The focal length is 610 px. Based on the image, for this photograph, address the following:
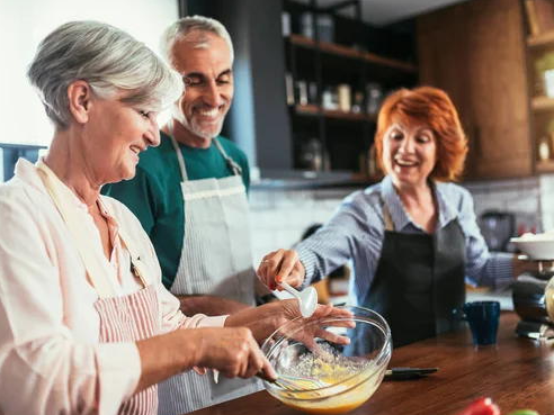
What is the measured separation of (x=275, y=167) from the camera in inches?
136

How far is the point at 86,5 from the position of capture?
2.93 m

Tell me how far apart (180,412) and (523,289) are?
1.12 metres

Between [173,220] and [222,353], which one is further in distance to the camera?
[173,220]

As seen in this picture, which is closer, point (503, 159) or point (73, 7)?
point (73, 7)

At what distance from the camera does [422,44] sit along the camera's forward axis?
15.5 feet

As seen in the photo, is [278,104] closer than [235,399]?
No

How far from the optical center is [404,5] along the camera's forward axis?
4542 mm

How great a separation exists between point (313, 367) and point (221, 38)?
1.11 meters

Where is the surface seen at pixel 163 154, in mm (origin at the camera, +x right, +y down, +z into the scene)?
(-365, -171, 1974)

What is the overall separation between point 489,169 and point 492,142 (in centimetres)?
19

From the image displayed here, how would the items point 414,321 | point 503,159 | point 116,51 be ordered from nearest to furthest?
point 116,51
point 414,321
point 503,159

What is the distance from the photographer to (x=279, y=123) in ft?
11.5

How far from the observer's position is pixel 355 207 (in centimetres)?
237

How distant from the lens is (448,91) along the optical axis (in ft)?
14.9

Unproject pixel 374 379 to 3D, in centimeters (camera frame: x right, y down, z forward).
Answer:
(20, 35, 123)

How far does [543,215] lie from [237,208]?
288 cm

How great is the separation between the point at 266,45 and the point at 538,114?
6.58 feet

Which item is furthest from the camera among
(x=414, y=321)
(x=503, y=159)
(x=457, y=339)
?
(x=503, y=159)

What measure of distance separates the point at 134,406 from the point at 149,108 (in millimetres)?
621

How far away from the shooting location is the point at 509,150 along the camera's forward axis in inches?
165

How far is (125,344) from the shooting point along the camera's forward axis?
1.02 m

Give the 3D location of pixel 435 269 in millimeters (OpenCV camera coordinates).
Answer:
(594, 232, 2294)
